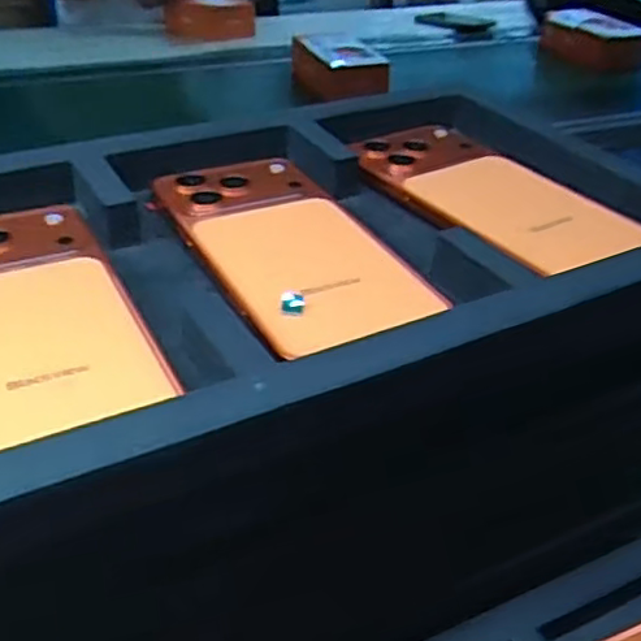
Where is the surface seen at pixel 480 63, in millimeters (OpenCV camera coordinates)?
(291, -467, 1439)

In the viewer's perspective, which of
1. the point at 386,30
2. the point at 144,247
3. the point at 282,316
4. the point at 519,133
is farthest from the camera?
the point at 386,30

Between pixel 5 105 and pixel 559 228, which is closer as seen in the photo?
pixel 559 228

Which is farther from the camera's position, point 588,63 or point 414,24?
point 414,24

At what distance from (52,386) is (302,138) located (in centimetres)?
20.6

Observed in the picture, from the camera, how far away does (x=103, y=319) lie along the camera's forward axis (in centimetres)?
28.9

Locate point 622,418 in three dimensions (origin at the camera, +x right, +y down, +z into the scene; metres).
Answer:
(0.155, 0.050, 0.395)

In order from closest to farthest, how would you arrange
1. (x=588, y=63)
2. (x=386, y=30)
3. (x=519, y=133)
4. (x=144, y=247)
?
1. (x=144, y=247)
2. (x=519, y=133)
3. (x=588, y=63)
4. (x=386, y=30)

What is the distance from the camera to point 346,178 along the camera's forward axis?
0.396 metres

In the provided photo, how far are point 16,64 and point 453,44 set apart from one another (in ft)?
2.469

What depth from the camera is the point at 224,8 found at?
4.651ft

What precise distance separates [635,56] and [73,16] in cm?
105.1

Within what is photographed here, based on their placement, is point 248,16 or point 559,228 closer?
point 559,228

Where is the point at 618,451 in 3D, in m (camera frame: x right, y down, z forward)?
(0.155, 0.068, 0.399)

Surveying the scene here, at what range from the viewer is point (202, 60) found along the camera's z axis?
1.351 metres

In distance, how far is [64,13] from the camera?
5.213 ft

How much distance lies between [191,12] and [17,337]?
125.8 cm

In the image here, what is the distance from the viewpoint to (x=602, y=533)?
0.414 m

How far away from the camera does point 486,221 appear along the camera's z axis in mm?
367

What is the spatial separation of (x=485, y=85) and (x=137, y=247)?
122.4 cm

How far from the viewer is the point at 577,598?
40.4 centimetres

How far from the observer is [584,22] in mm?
1293
